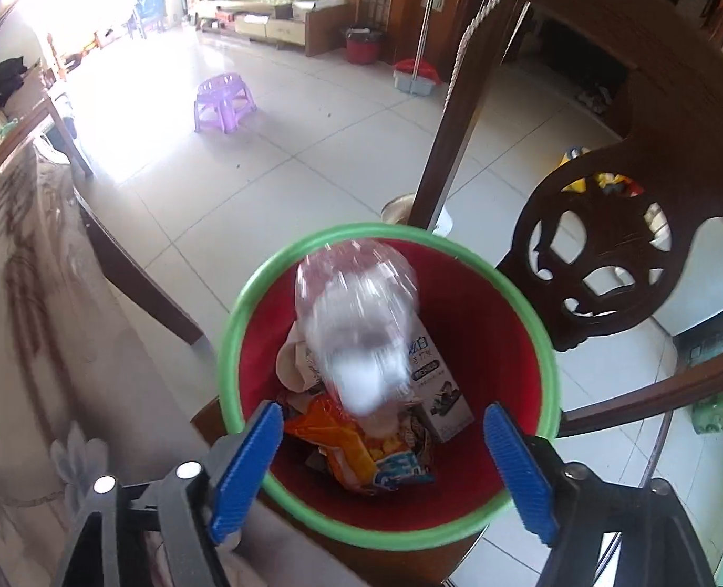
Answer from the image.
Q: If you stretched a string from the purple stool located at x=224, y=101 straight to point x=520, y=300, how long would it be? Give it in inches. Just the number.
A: 59.8
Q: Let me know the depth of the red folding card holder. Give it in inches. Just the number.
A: not in frame
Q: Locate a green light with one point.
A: not visible
